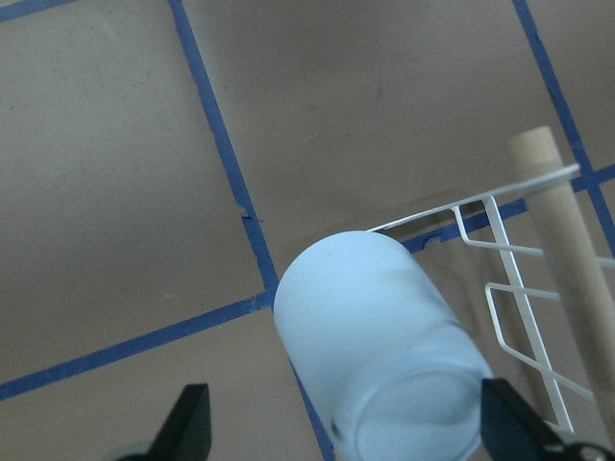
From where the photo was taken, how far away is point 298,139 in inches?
12.09

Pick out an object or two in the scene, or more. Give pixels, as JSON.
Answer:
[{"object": "wooden dowel", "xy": [557, 221]}]

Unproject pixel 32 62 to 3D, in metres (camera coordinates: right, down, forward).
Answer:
(-0.185, -0.112, 0.297)

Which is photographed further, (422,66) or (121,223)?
(422,66)

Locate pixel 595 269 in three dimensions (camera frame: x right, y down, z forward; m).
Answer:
(0.089, 0.012, 0.139)

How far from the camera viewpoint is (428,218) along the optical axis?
30.8 cm

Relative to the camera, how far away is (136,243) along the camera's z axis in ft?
0.959

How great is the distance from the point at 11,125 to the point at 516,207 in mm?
347

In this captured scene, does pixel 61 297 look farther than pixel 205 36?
No

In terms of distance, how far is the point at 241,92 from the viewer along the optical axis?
12.08 inches

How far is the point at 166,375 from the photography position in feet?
0.938

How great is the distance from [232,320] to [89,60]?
7.83 inches

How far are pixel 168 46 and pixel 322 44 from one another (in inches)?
4.17

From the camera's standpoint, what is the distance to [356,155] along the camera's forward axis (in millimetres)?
309

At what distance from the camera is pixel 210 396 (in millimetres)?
287

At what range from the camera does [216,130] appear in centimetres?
30.3

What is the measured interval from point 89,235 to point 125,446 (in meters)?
0.135
